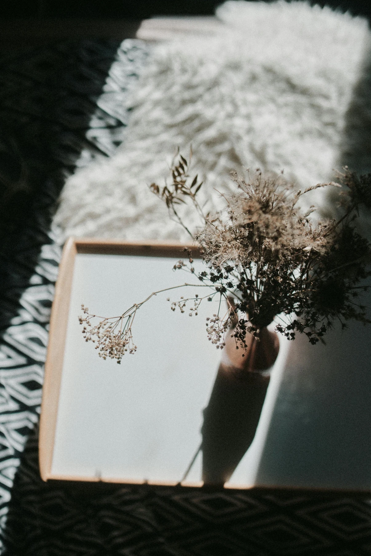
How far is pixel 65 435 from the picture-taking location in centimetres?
99

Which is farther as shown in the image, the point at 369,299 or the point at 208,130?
the point at 208,130

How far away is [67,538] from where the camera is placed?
1003 mm

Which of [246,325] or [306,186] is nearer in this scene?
[246,325]

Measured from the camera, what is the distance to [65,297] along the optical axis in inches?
45.5

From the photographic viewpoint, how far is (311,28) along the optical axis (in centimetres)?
197

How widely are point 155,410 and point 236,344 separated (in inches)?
10.7

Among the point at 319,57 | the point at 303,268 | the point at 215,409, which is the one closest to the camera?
the point at 303,268

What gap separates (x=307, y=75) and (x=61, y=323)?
1.21 meters

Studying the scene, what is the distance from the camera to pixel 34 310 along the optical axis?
132cm

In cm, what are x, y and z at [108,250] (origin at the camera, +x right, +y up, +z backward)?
(-18, 7, -125)

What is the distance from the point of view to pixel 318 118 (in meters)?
1.69

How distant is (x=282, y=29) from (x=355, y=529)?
170 centimetres

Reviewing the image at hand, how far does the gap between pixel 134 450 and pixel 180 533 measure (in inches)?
7.6

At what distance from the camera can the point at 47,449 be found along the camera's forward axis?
97 centimetres

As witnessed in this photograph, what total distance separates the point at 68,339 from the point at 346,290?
609 mm

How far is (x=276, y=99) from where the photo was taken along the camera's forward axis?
174 cm

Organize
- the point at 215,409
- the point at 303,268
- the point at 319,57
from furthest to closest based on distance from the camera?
the point at 319,57 → the point at 215,409 → the point at 303,268

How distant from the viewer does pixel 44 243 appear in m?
1.43

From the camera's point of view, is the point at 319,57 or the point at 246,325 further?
the point at 319,57

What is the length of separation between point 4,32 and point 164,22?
655mm

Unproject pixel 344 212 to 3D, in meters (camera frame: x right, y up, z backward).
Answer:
(0.45, 0.18, -1.53)

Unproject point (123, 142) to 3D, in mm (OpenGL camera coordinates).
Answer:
(-195, 423, -1675)
